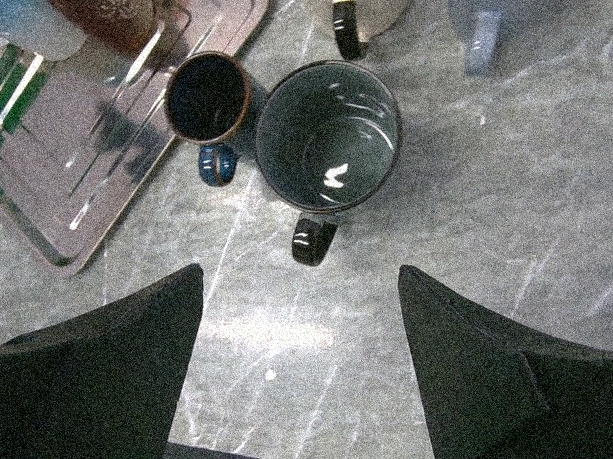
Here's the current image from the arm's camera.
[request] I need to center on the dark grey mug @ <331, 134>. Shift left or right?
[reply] Right
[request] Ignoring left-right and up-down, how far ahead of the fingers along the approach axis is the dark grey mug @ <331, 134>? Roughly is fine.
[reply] About 7 inches
